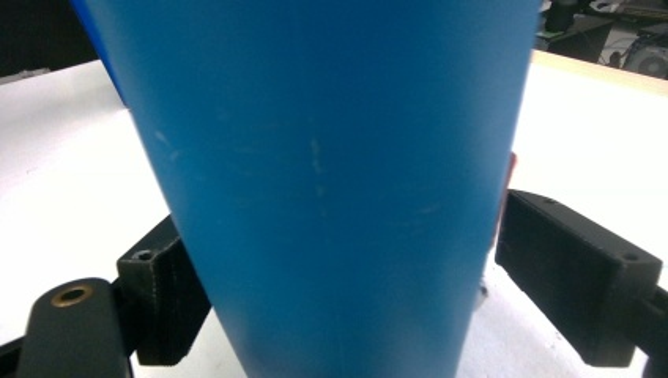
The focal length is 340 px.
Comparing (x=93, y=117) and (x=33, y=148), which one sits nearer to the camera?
(x=33, y=148)

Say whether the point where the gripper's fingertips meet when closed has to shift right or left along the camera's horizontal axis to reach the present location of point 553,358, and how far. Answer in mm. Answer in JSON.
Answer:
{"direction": "right", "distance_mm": 76}

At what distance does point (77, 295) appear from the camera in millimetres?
60

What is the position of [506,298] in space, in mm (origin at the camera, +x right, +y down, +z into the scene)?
(77, 49, 151)

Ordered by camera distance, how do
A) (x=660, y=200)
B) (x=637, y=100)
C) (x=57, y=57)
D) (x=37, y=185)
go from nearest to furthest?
(x=660, y=200) < (x=37, y=185) < (x=637, y=100) < (x=57, y=57)

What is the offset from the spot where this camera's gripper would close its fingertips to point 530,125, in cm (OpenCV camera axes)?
(14.0, -5.5, 14.6)

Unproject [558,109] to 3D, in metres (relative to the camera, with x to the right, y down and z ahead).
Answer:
(0.180, -0.063, 0.272)

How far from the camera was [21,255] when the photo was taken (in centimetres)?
19.4

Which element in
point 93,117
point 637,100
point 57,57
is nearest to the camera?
point 637,100

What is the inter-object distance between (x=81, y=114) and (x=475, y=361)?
0.40 meters

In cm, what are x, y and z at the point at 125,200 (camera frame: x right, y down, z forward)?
(-13.8, 0.8, 22.6)

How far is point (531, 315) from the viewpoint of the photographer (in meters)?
0.14

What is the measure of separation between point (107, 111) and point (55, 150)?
0.07m

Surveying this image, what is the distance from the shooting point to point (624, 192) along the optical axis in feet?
0.64

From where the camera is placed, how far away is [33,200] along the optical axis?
0.769ft

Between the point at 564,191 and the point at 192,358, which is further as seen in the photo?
the point at 564,191

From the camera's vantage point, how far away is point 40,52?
1119 millimetres

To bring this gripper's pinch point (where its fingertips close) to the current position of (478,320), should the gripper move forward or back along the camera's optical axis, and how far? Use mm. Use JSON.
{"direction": "forward", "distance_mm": 32}

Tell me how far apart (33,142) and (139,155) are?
11.8 cm

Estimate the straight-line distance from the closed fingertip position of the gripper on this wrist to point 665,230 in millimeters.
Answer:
171

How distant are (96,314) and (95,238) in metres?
0.18

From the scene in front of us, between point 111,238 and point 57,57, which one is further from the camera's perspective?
point 57,57

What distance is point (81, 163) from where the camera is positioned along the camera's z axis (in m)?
0.27

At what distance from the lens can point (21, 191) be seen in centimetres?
24.5

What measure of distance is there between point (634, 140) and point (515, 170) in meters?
0.09

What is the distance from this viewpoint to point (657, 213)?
0.18 metres
